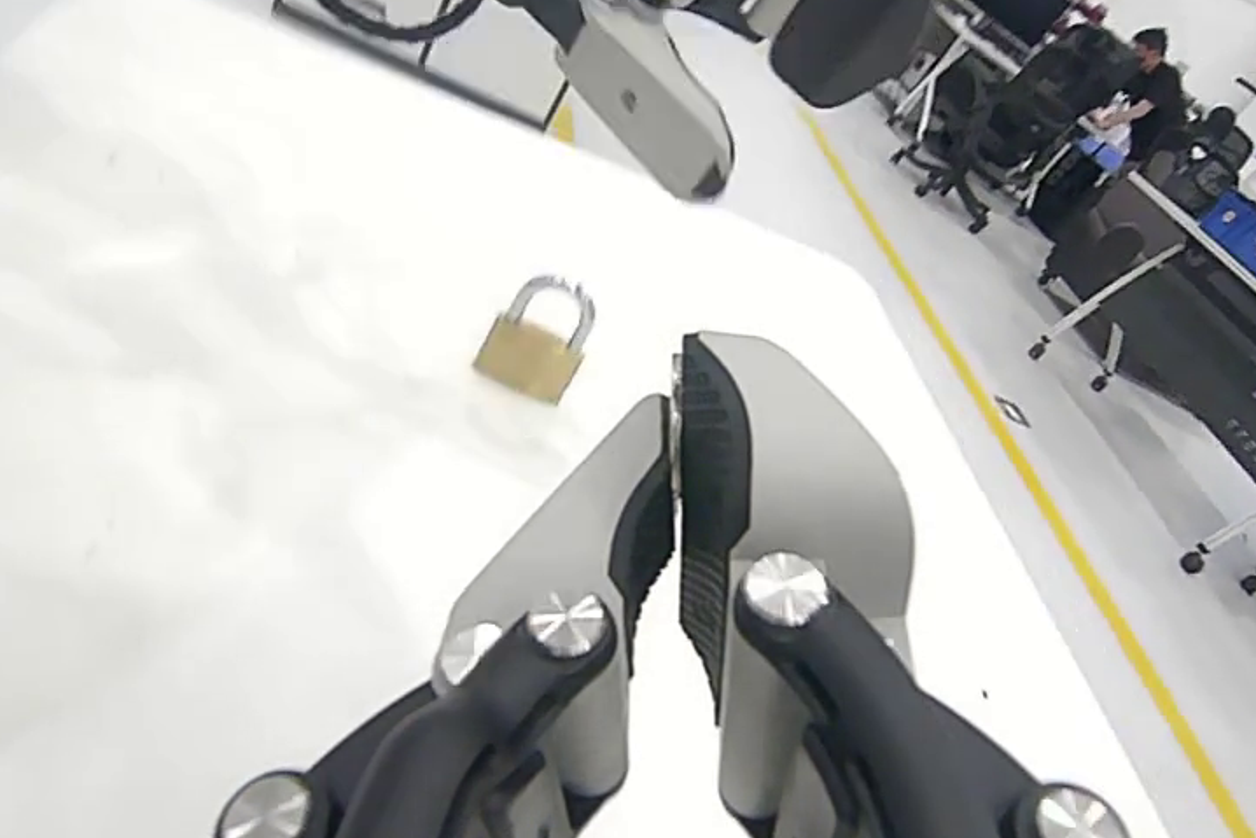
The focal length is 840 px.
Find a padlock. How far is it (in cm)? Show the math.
Pixel: (539, 338)
Opposite edges: (499, 314), (583, 358)
Size in pixels = sqrt((583 - 499)^2 + (358 - 314)^2) = 95 px
Actual size ≈ 4.3 cm
Distance from the camera = focal length * actual size / size in pixels = 840 * 4.3 / 95 = 38.0 cm
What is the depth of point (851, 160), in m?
4.337
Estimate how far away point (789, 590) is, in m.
0.088
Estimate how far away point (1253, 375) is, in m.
2.739
